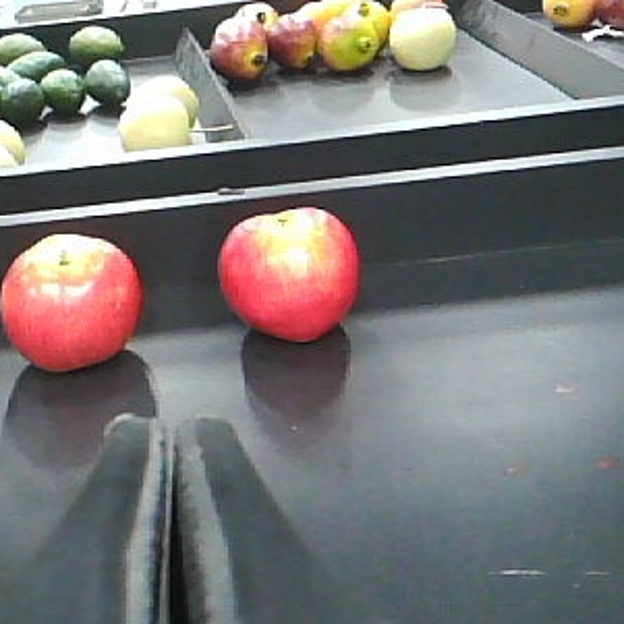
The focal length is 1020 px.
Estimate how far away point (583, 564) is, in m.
0.491
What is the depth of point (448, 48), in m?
1.328
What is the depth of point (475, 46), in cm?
142.0
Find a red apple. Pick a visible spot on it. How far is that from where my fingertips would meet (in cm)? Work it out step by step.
Where the fingertips would meet: at (166, 496), depth ≈ 12.0 cm
Red apple: at (289, 264), depth ≈ 69.0 cm
Forward = object depth - fingertip depth = 69.0 - 12.0 = 57.0 cm
Right of the fingertips ≈ 8.3 cm
Down from the fingertips ≈ -1.4 cm
Distance = √(forward² + right² + down²) = √(57.0² + 8.3² + (-1.4)²) = 57.6 cm
